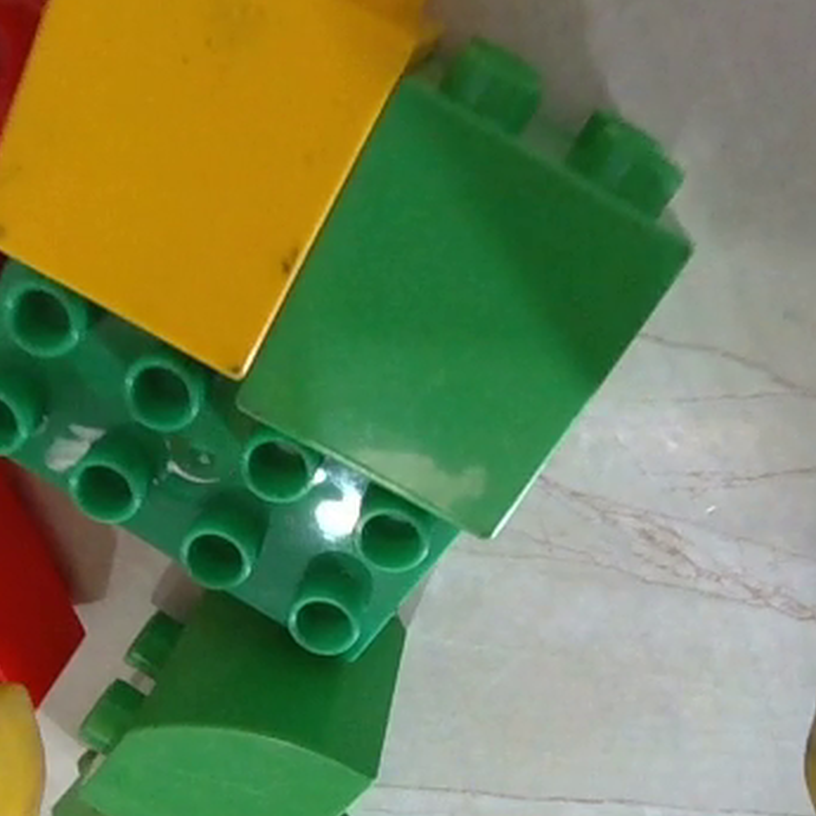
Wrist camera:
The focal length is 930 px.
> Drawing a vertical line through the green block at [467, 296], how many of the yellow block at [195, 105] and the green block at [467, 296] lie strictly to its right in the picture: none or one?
none
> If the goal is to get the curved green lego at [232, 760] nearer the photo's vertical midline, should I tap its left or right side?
left
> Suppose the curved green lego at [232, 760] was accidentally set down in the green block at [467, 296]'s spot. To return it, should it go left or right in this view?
left
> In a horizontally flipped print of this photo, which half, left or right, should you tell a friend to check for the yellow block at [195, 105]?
right
